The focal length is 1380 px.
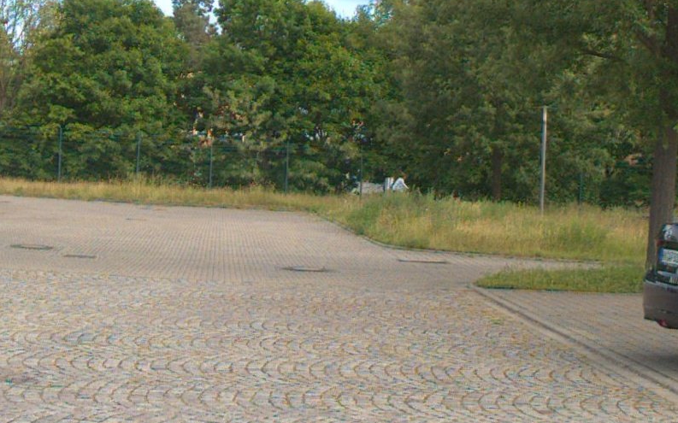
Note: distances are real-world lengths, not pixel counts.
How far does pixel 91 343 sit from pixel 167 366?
50.2 inches

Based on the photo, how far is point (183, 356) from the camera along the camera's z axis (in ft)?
34.9

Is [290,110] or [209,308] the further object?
[290,110]

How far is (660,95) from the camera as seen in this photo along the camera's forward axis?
1917cm

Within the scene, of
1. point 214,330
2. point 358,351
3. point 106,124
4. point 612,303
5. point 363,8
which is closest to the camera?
point 358,351

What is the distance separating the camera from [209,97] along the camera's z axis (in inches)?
2705

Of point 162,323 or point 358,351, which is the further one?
point 162,323

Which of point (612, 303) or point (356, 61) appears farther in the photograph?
point (356, 61)

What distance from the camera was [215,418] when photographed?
812cm

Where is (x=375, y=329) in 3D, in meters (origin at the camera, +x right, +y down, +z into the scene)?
(0.34, 1.06, 13.11)

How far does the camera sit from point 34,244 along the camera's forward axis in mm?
24241

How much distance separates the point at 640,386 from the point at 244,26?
59.1m

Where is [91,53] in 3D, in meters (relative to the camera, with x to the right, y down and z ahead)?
(-12.25, -7.47, 67.69)

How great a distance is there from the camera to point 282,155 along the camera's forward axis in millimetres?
68879

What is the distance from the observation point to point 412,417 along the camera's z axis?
341 inches

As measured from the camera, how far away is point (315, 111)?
66447 millimetres

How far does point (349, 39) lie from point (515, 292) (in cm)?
5130

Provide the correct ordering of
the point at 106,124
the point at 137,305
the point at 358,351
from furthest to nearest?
the point at 106,124 > the point at 137,305 > the point at 358,351

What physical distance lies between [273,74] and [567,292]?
168 feet

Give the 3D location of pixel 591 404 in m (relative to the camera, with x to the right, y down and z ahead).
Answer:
(1.67, 1.22, 9.40)

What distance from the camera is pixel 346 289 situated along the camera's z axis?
17363mm

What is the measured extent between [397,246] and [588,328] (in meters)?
14.2

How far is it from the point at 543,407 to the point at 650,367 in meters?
2.22
